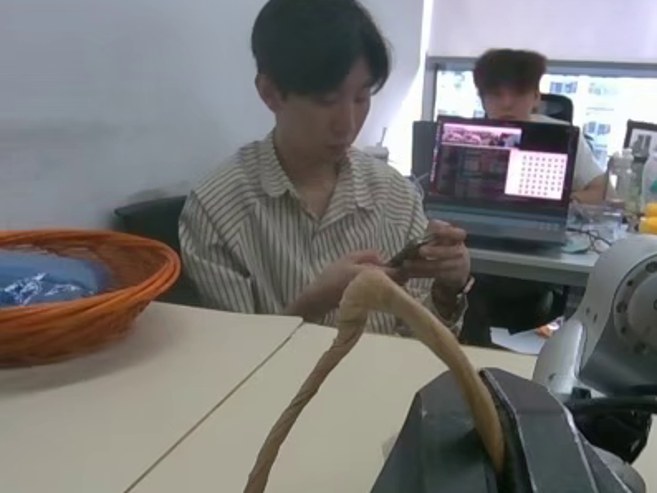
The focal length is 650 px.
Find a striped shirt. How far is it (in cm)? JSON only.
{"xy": [254, 244], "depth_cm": 97.5}
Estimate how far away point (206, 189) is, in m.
0.974
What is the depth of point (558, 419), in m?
0.076
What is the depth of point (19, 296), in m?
0.682
